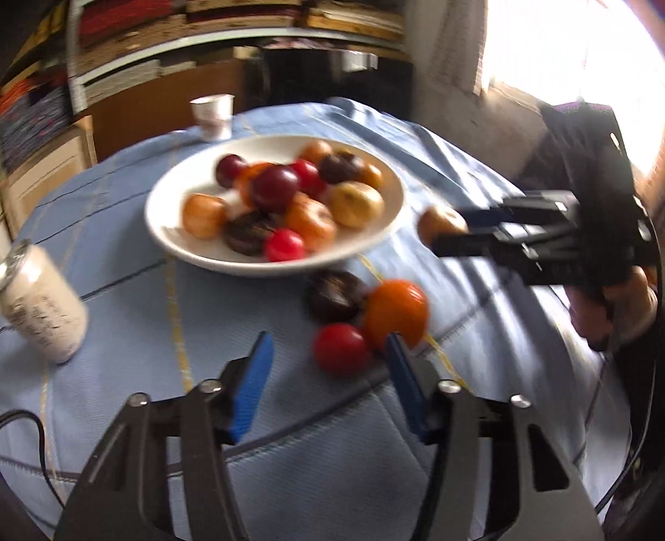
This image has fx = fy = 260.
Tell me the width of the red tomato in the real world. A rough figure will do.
3cm

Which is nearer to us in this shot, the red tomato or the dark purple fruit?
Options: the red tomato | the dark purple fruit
the red tomato

